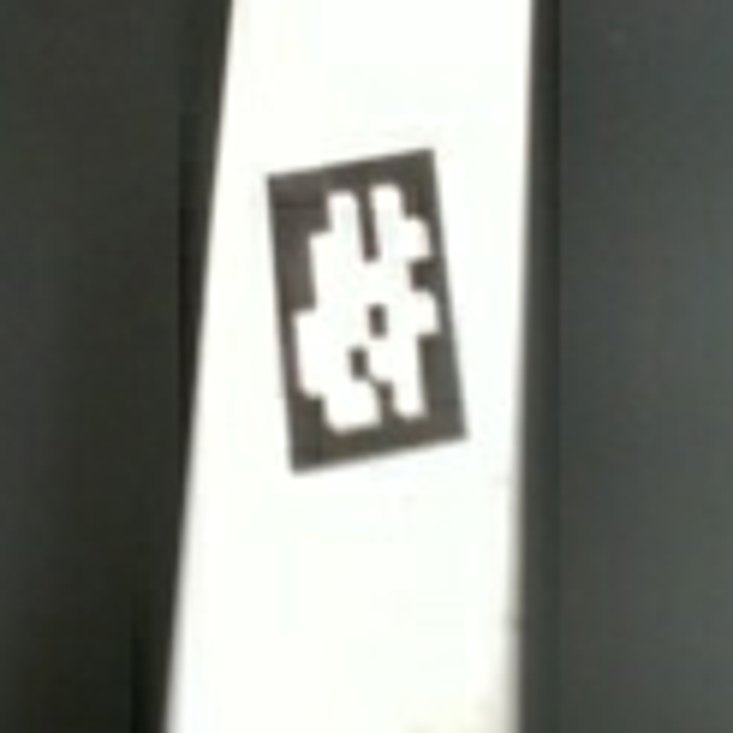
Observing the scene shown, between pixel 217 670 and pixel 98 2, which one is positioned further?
pixel 98 2

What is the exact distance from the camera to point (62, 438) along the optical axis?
0.131 meters

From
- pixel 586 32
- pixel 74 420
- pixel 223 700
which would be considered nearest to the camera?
pixel 223 700

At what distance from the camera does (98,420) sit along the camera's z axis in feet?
0.432

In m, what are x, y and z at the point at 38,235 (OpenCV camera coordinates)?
(-0.048, -0.011, 0.136)

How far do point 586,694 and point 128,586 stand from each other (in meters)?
0.065

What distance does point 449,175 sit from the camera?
0.349 ft

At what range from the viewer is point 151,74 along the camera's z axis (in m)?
0.144

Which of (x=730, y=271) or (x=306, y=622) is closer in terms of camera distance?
(x=306, y=622)

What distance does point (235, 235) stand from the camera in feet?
0.333

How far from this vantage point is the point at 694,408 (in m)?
0.144

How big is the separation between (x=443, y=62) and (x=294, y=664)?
0.043 m

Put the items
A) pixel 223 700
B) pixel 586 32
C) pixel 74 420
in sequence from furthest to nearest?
pixel 586 32 → pixel 74 420 → pixel 223 700

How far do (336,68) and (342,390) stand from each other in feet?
0.073

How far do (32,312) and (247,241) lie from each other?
48mm

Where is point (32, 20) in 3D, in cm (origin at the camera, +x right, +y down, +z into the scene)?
(-5.1, -2.9, 14.3)

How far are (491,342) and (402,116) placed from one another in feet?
0.059

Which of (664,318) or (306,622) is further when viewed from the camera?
(664,318)

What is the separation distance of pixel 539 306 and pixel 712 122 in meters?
0.035

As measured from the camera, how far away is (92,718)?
0.124m

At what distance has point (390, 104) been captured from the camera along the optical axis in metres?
0.107

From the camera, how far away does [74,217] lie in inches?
5.41

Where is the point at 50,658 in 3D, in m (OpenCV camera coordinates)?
(-0.042, 0.022, 0.124)
